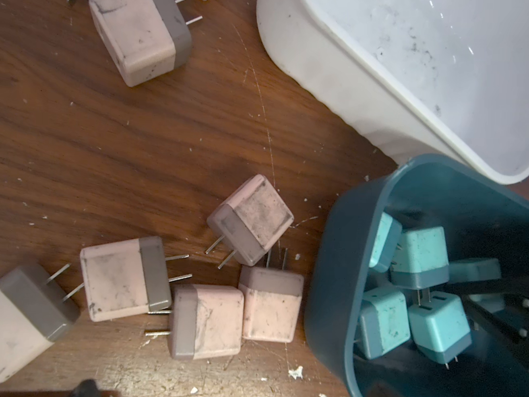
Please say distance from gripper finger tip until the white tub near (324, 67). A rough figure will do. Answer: 18 centimeters
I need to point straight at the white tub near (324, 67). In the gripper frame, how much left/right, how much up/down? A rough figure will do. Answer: right 6 centimeters, up 9 centimeters
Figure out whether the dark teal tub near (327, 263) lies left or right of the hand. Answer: right
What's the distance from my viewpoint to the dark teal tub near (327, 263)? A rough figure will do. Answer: 19 centimeters
